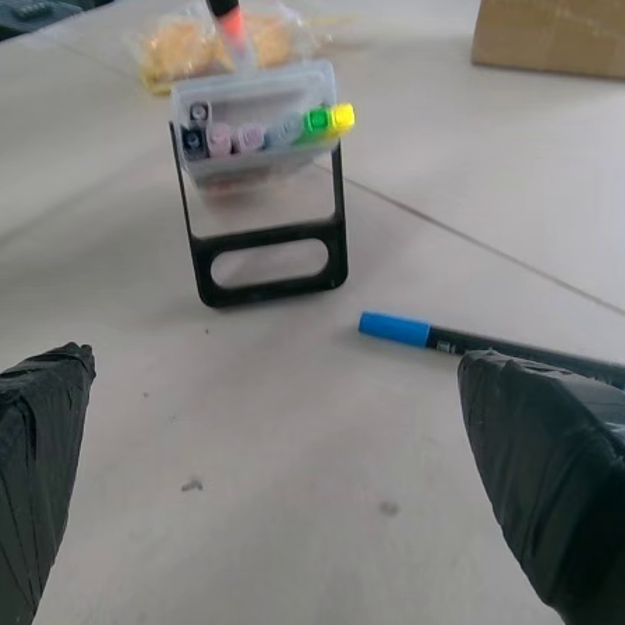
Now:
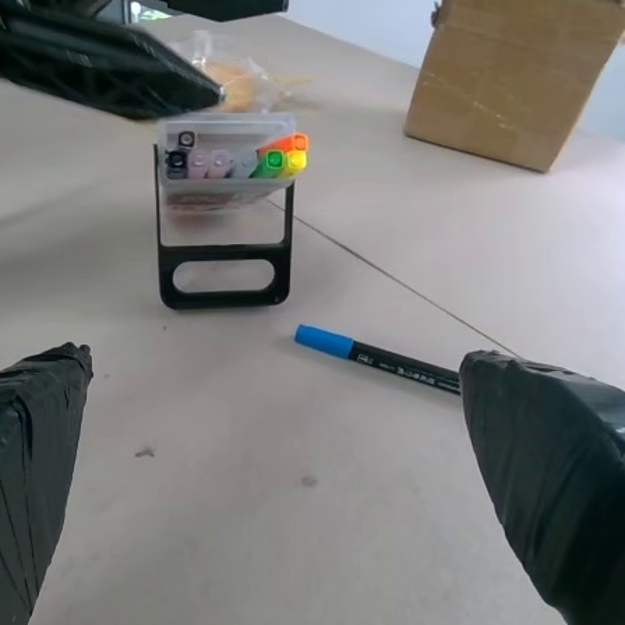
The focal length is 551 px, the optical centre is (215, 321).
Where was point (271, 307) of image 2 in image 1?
[328, 294]
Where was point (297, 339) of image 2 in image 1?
[362, 330]
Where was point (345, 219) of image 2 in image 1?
[408, 176]
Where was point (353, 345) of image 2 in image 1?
[431, 331]
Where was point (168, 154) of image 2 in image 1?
[183, 132]
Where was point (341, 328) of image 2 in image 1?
[414, 311]
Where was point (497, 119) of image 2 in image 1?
[588, 26]
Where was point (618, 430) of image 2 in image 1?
on the gripper
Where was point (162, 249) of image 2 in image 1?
[194, 241]
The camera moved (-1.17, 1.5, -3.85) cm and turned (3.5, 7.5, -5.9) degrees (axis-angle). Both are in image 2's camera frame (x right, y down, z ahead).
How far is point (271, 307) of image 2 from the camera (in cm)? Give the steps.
In image 1: (328, 294)
Lens distortion: small
Without the rotation = (328, 294) rotated by (-3.5, -7.5, 5.9) degrees = (255, 336)
Parallax in y = 336 - 307 = 29 px
Pixels from centre = 336 - 321 = 15 px
Depth = (focal length * move down - pixels from centre * move ahead) / parallax = (551 * 1.5 - 15 * (-3.85)) / 29 = (826.5 - (-57.75)) / 29 = 884.25 / 29 = 30.5 cm
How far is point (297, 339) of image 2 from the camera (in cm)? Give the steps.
In image 1: (362, 330)
Lens distortion: small
Without the rotation = (362, 330) rotated by (-3.5, -7.5, 5.9) degrees = (284, 374)
Parallax in y = 374 - 339 = 35 px
Pixels from centre = 374 - 321 = 53 px
Depth = (focal length * move down - pixels from centre * move ahead) / parallax = (551 * 1.5 - 53 * (-3.85)) / 35 = (826.5 - (-204.05)) / 35 = 1030.55 / 35 = 29.4 cm
